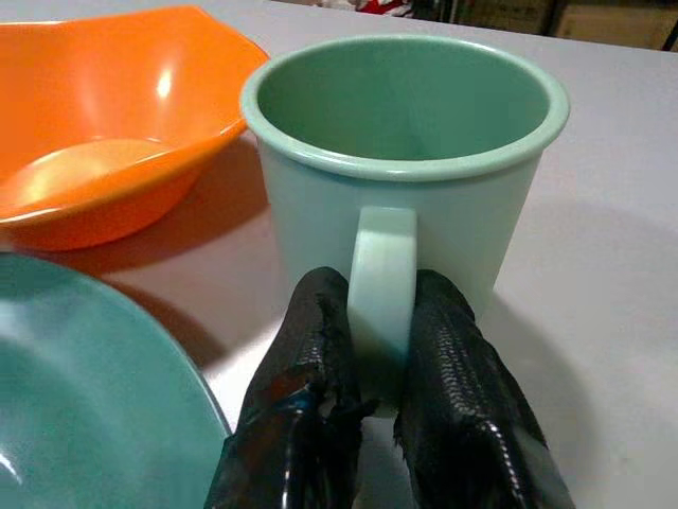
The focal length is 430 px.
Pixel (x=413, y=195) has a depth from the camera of 0.085 metres.
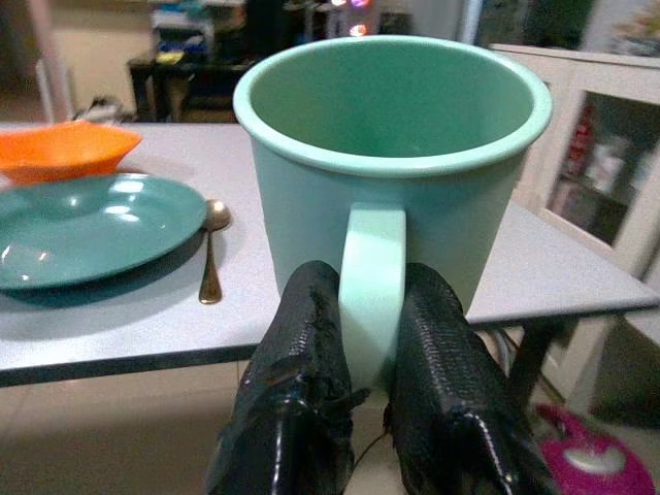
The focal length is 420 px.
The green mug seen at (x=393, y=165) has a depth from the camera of 0.082 metres.
